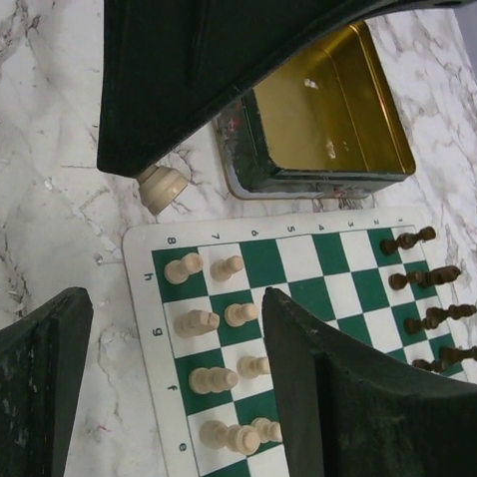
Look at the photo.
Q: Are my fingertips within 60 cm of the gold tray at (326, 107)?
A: Yes
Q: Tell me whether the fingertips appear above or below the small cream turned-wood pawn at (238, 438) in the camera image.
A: Above
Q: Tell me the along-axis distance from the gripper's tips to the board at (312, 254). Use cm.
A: 14.6 cm
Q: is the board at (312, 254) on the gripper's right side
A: Yes
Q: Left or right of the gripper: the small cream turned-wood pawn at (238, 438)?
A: Right
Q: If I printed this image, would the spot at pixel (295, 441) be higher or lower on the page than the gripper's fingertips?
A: Lower
